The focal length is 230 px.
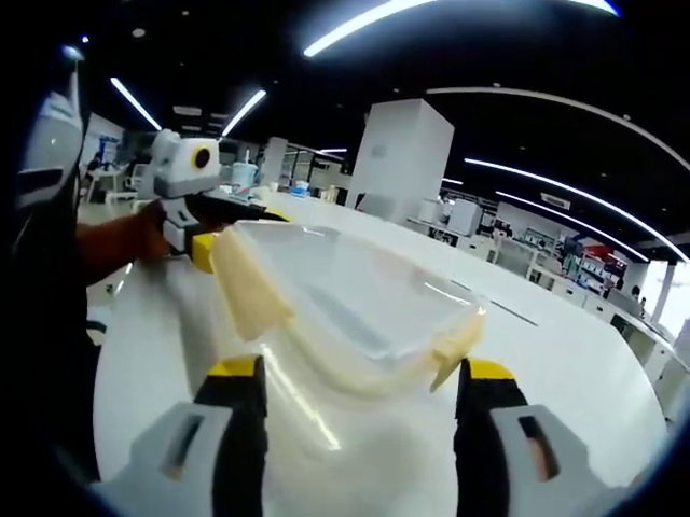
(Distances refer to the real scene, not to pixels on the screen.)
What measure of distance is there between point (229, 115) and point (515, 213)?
8541 mm

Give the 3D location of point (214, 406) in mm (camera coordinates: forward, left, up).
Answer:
(55, 49, -50)

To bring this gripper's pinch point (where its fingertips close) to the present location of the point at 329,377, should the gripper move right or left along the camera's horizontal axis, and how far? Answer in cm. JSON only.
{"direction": "left", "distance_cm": 2.0}

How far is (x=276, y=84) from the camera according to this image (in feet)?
10.223

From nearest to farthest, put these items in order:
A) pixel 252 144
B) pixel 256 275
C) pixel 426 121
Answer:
pixel 256 275 < pixel 426 121 < pixel 252 144

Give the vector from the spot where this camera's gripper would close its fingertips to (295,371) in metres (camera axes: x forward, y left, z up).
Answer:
(0.020, 0.055, -0.024)

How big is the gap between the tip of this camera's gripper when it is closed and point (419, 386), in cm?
6.7

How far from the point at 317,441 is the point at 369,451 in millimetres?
30

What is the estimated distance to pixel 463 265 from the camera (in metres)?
0.685

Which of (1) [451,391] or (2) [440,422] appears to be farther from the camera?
(1) [451,391]

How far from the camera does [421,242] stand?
912 mm

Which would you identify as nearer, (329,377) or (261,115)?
(329,377)

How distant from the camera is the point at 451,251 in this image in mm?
915

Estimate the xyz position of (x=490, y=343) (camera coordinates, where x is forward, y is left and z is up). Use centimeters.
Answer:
(24.4, -17.2, -10.5)

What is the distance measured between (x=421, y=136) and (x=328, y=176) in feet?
9.745

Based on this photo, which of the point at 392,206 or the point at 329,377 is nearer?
the point at 329,377

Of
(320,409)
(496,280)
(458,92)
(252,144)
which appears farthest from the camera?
(252,144)

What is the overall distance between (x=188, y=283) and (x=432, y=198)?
3.782m

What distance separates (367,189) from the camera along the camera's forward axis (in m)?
3.406

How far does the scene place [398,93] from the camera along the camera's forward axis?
2874mm

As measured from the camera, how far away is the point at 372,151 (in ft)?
10.967

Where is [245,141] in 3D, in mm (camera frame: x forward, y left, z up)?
(5424, 3285, 3548)

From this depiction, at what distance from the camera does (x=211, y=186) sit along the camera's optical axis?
8.56 inches

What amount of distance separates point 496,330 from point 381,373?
303mm

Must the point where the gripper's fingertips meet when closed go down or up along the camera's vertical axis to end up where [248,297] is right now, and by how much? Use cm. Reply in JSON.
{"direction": "up", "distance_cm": 4.0}

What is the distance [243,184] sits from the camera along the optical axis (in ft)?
2.352

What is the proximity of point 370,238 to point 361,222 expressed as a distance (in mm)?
353
